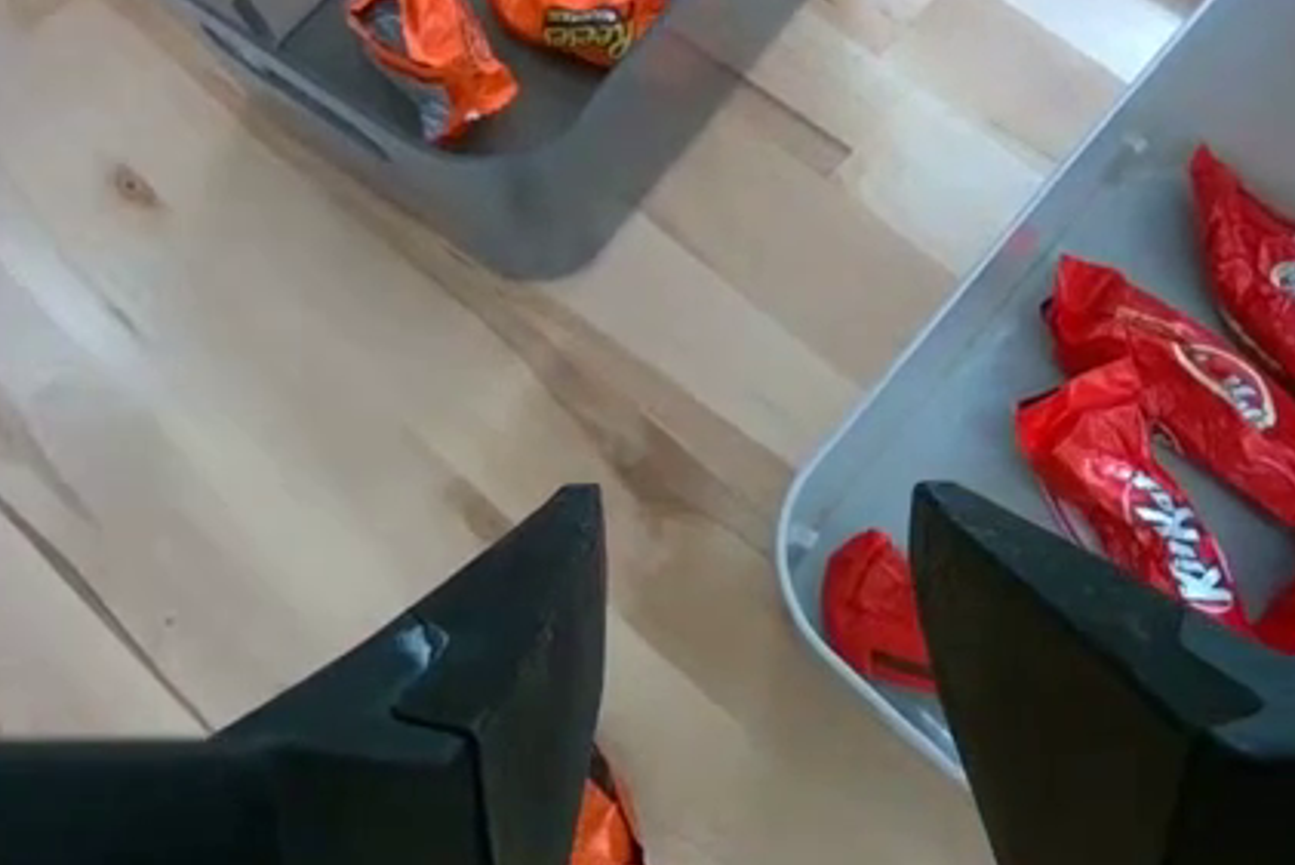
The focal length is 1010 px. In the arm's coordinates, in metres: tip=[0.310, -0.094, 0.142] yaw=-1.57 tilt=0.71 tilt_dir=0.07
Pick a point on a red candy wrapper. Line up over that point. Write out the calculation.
Red candy wrapper: at (1271, 275)
Going straight down, the gripper lands at: (763, 642)
Gap right in the picture ≈ 0.133 m
Gap up in the picture ≈ 0.090 m
Picture right, in the arm's axes = (cos(yaw), sin(yaw)) = (cos(-1.57), sin(-1.57)) = (0.001, -1.000)
Picture up, in the arm's axes = (-sin(yaw), cos(yaw)) = (1.000, 0.001)
Move = gap right · picture right + gap up · picture up = 0.133 · (0.001, -1.000) + 0.090 · (1.000, 0.001) = (0.090, -0.133) m
Goal = tip + move = (0.310, -0.094) + (0.090, -0.133) = (0.400, -0.227) m
Distance to move = √(0.090² + (-0.133)²) = 0.161 m
Lined up before moving (within 0.02 m)? 0.161 ≥ 0.02, so no
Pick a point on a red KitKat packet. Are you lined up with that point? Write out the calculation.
Red KitKat packet: at (1238, 423)
Going straight down, the gripper lands at: (763, 642)
Gap right in the picture ≈ 0.118 m
Gap up in the picture ≈ 0.051 m
Picture right, in the arm's axes = (cos(yaw), sin(yaw)) = (cos(-1.57), sin(-1.57)) = (0.001, -1.000)
Picture up, in the arm's axes = (-sin(yaw), cos(yaw)) = (1.000, 0.001)
Move = gap right · picture right + gap up · picture up = 0.118 · (0.001, -1.000) + 0.051 · (1.000, 0.001) = (0.051, -0.118) m
Goal = tip + move = (0.310, -0.094) + (0.051, -0.118) = (0.361, -0.212) m
Distance to move = √(0.051² + (-0.118)²) = 0.129 m
Lined up (within 0.02 m)? 0.129 ≥ 0.02, so no
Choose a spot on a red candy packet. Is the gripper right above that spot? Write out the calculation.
Red candy packet: at (875, 638)
Going straight down, the gripper lands at: (763, 642)
Gap right in the picture ≈ 0.025 m
Gap up in the picture ≈ -0.001 m
Picture right, in the arm's axes = (cos(yaw), sin(yaw)) = (cos(-1.57), sin(-1.57)) = (0.001, -1.000)
Picture up, in the arm's axes = (-sin(yaw), cos(yaw)) = (1.000, 0.001)
Move = gap right · picture right + gap up · picture up = 0.025 · (0.001, -1.000) + (-0.001) · (1.000, 0.001) = (-0.001, -0.025) m
Goal = tip + move = (0.310, -0.094) + (-0.001, -0.025) = (0.309, -0.119) m
Distance to move = √((-0.001)² + (-0.025)²) = 0.025 m
Lined up (within 0.02 m)? 0.025 ≥ 0.02, so no
